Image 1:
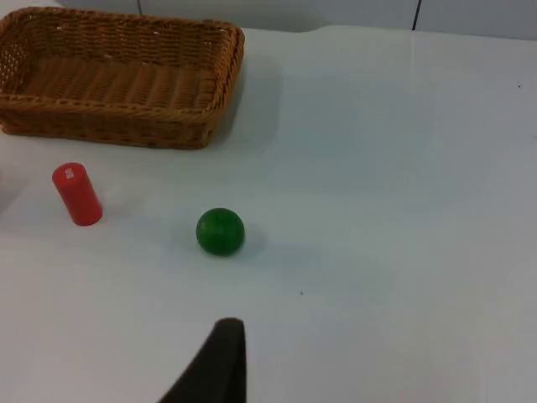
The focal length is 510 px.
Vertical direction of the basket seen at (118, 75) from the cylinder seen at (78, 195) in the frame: up
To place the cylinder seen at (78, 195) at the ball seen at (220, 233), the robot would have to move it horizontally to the right in the image.
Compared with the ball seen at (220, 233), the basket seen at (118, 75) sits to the left in the photo.
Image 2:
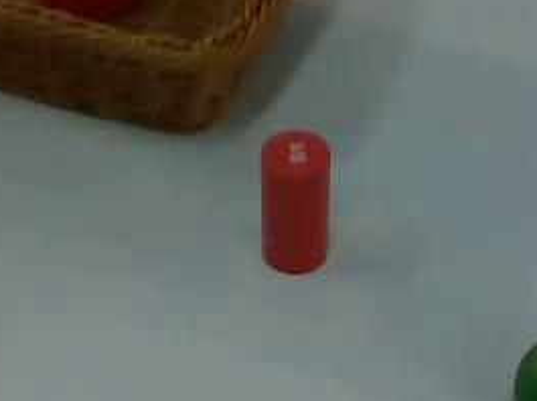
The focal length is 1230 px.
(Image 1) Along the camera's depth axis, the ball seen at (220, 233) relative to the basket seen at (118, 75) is closer.
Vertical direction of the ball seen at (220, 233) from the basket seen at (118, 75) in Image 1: down
